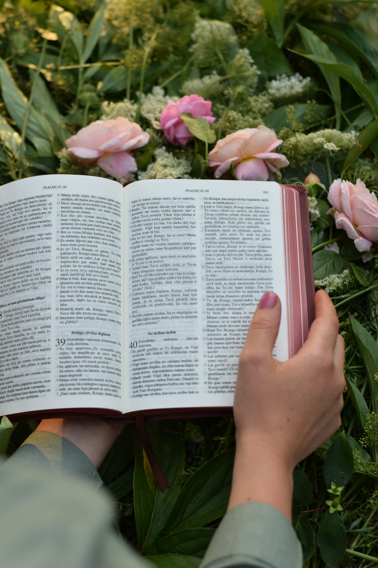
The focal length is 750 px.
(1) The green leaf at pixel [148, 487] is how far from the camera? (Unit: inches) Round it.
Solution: about 27 in
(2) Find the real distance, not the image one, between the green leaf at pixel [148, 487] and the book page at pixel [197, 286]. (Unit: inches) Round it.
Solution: about 8 in
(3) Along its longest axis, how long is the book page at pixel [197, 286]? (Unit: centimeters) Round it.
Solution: about 21 cm
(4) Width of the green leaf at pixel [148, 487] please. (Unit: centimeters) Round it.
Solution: about 4 cm
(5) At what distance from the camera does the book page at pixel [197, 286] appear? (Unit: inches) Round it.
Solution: about 27 in
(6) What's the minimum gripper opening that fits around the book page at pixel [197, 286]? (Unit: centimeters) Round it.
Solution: about 15 cm
